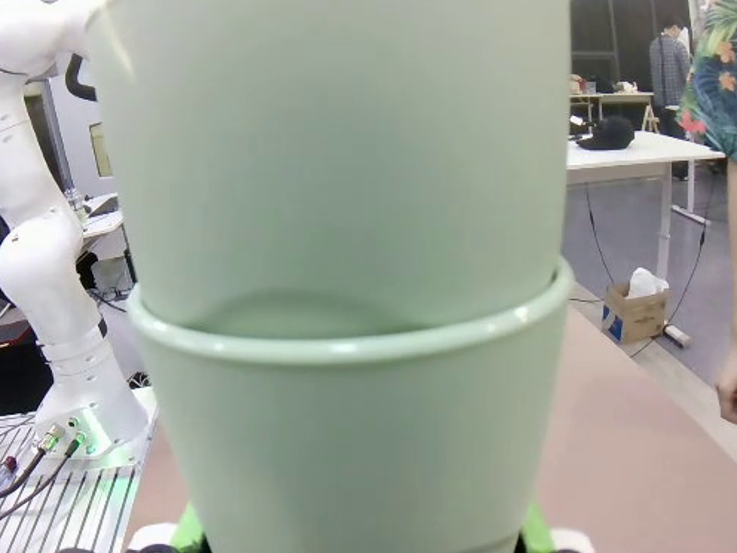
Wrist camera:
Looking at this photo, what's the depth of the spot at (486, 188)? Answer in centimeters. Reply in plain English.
The spot at (486, 188) has a depth from the camera of 6.6 centimeters.
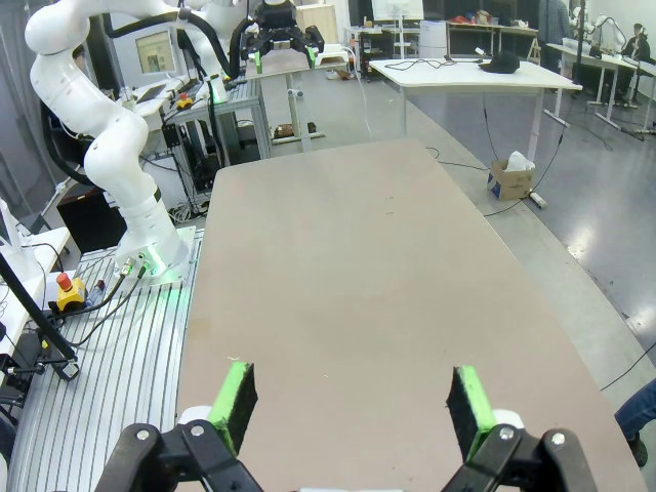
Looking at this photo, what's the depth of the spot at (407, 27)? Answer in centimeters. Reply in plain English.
The spot at (407, 27) has a depth from the camera of 439.7 centimeters.
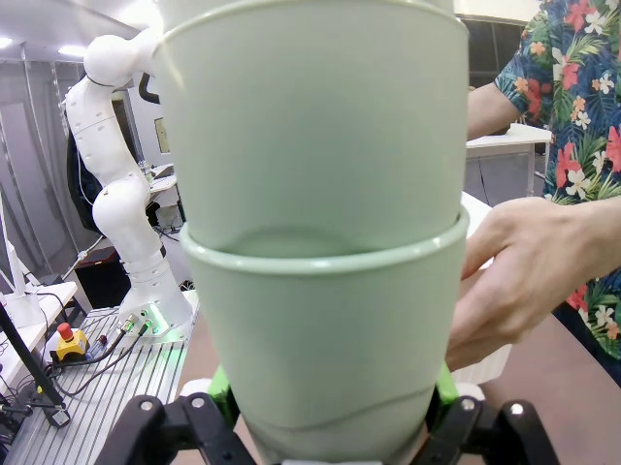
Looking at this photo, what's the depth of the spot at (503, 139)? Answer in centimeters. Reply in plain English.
The spot at (503, 139) has a depth from the camera of 165.5 centimeters.
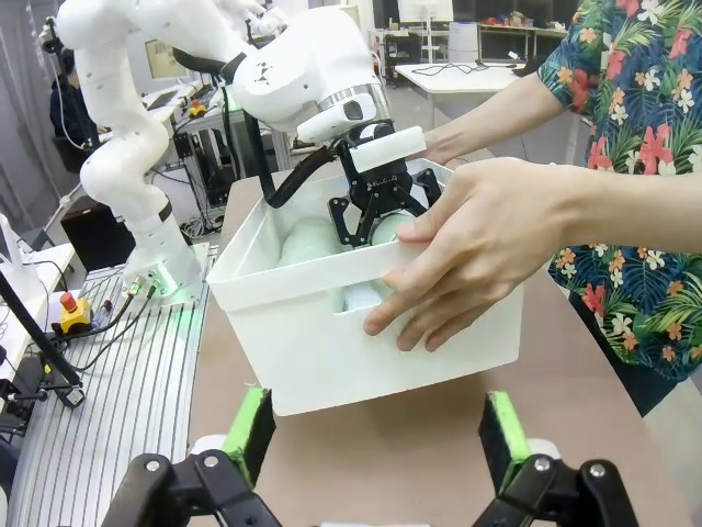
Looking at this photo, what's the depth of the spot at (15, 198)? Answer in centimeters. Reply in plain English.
The spot at (15, 198) has a depth from the camera of 278.6 centimeters.
